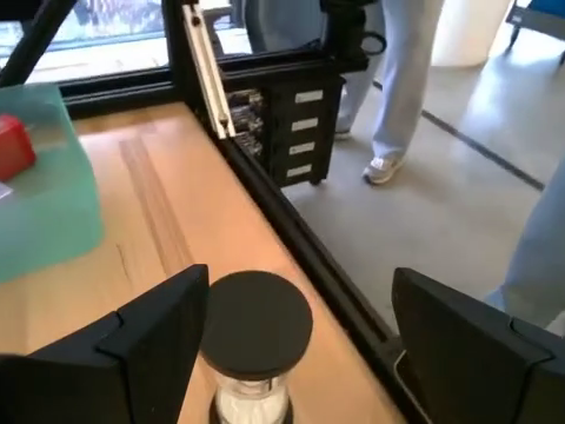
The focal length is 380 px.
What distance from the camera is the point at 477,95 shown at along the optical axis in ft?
8.630

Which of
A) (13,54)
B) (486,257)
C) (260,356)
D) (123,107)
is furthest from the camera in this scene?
(486,257)

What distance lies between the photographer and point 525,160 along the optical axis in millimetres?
2036

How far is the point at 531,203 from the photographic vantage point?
177.4cm

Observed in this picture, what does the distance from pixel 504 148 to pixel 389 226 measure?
101.6 cm

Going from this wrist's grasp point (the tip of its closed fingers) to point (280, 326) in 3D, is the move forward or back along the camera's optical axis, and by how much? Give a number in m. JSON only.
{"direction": "forward", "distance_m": 0.034}

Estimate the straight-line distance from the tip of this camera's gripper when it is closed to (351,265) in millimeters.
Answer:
1332

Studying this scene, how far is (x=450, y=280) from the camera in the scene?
1.393 meters

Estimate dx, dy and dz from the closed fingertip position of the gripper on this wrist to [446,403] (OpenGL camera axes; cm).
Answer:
(3.0, -2.0, 2.9)

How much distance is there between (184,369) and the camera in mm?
85

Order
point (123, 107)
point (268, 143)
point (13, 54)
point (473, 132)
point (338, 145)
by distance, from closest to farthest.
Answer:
point (13, 54) → point (123, 107) → point (268, 143) → point (338, 145) → point (473, 132)

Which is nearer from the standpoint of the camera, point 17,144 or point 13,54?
point 17,144

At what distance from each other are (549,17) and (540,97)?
82.4 centimetres

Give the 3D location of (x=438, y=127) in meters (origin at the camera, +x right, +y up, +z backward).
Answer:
(0.898, 0.487, -2.250)

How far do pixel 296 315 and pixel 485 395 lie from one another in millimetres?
85

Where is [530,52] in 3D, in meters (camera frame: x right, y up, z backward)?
(2.139, 1.381, -3.393)

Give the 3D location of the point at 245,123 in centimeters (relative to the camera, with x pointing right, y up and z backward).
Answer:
(-5.7, 13.3, -57.2)

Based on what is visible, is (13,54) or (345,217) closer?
(13,54)

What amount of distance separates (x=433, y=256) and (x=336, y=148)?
775mm

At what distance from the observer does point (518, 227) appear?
164.1cm

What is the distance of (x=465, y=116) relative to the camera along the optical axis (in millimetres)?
2387

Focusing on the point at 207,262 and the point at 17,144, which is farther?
the point at 17,144

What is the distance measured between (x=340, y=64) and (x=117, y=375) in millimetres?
589

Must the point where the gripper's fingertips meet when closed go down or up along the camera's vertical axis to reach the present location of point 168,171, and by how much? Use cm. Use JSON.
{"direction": "up", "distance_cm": 6.1}

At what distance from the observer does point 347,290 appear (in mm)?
280

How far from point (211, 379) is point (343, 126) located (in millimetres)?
1923

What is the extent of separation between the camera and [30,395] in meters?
0.038
